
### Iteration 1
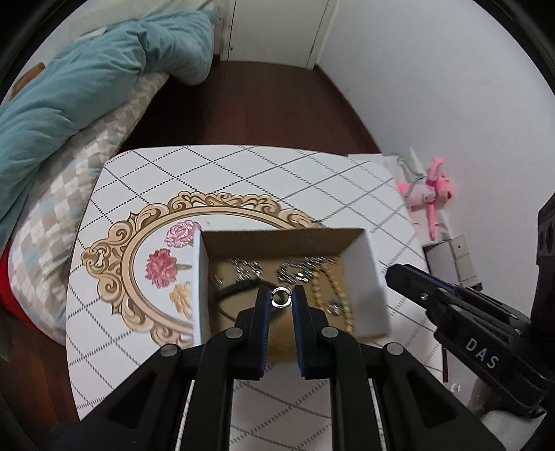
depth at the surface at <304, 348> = 7 cm
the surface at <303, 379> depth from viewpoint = 20 cm

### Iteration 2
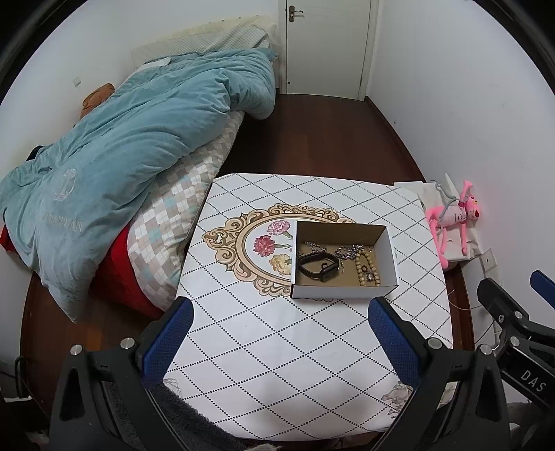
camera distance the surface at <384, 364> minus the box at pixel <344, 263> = -11 cm
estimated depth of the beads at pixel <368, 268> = 39 cm
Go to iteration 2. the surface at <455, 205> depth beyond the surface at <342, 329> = 36 cm
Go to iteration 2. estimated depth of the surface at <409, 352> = 6 cm
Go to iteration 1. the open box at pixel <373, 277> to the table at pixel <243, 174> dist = 23 cm
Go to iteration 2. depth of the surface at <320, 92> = 193 cm
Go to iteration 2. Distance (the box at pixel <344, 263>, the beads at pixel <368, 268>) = 5 cm
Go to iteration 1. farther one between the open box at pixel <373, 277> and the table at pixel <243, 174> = the table
